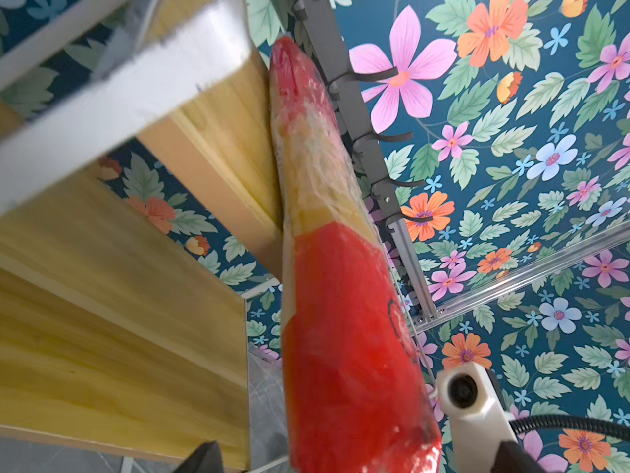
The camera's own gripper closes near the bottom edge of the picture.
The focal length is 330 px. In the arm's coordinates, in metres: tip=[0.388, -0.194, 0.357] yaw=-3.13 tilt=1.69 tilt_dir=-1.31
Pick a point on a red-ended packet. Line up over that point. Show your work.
Red-ended packet: at (363, 425)
Going straight down, the gripper lands: below the image
Offset right in the image ≈ -0.015 m
Offset up in the image ≈ -0.009 m (measured parallel to the ground, though from here the point appears above the landing spot)
Image right, in the arm's axes = (cos(yaw), sin(yaw)) = (cos(-3.13), sin(-3.13)) = (-1.000, -0.012)
Image up, in the arm's axes = (-sin(yaw), cos(yaw)) = (0.012, -1.000)
Move = offset right · image right + offset up · image up = -0.015 · (-1.000, -0.012) + (-0.009) · (0.012, -1.000) = (0.015, 0.009) m
Target = tip + move = (0.388, -0.194) + (0.015, 0.009) = (0.403, -0.185) m
Distance to move = √(0.015² + 0.009²) = 0.017 m
Lined up before the move (within 0.02 m)? 0.017 < 0.02, so yes
